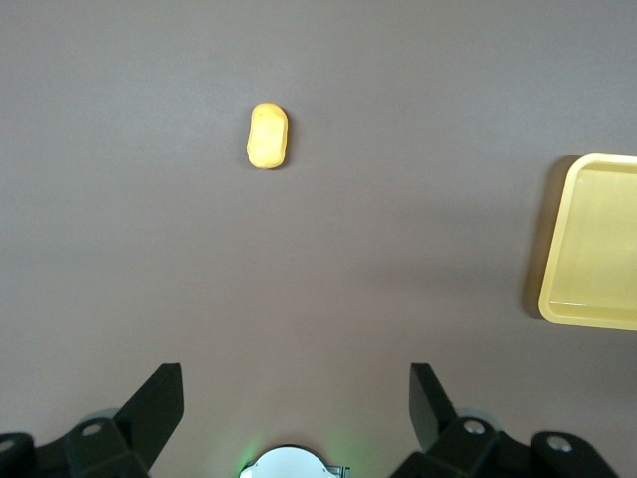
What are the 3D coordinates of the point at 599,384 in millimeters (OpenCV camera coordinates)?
(466, 237, 641)

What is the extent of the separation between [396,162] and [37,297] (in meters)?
0.654

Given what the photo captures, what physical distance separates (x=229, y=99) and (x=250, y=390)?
19.31 inches

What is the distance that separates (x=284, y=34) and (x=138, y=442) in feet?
1.883

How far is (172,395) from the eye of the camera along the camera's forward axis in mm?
142

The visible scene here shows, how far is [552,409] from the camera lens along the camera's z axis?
0.655 m

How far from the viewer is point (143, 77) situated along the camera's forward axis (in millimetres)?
580

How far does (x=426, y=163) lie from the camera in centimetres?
58.5

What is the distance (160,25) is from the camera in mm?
563

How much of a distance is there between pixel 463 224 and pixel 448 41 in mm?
268

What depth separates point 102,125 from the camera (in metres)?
0.599

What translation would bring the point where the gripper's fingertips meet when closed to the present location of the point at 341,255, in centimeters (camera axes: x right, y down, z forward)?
(4.3, -4.3, 45.8)

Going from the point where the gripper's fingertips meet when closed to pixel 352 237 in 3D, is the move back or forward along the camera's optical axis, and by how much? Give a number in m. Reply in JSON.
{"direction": "forward", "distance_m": 0.451}

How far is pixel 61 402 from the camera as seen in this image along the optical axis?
0.713 meters

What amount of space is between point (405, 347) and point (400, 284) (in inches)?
4.37

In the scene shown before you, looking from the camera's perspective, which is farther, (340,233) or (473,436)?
(340,233)

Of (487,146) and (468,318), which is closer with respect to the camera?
(487,146)

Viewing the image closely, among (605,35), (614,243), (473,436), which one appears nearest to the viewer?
(473,436)

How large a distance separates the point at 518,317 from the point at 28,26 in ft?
2.886

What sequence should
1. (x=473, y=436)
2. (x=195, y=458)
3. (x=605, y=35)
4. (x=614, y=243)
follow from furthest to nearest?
(x=195, y=458), (x=614, y=243), (x=605, y=35), (x=473, y=436)

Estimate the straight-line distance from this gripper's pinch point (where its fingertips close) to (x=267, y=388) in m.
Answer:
0.558

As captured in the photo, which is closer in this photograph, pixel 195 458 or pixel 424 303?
pixel 424 303

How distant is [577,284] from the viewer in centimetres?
60.7

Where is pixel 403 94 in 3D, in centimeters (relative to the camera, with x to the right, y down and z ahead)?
(12.1, -22.0, 56.6)

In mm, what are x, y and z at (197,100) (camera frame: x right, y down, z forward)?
(-189, -218, 584)

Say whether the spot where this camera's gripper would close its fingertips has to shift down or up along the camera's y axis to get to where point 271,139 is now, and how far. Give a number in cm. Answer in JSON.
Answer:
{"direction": "up", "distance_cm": 20.7}

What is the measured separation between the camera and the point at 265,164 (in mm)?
555
